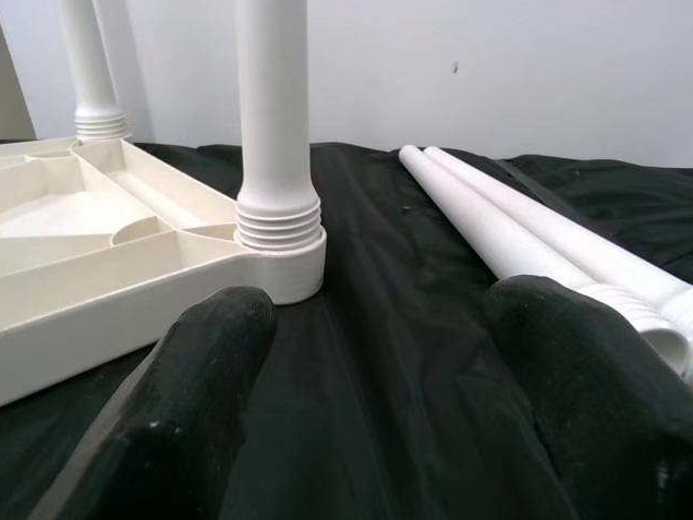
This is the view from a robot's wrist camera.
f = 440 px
(1) How far apart are pixel column 376, row 443 and pixel column 398, row 266 in real space, point to point in centimeters? A rough figure will do. Tell me briefly.
Solution: Roughly 13 cm in a straight line.
(2) How far does the camera sit from pixel column 397, row 22 in centimeters? A rough figure will do. Tell me briefly.
Solution: I'd estimate 51 cm.
(3) How much larger is the depth of pixel column 265, row 194 than that of pixel column 483, row 381 in centimeters? A rough figure will do. Tell me briefly.
Solution: It's 5 cm deeper.
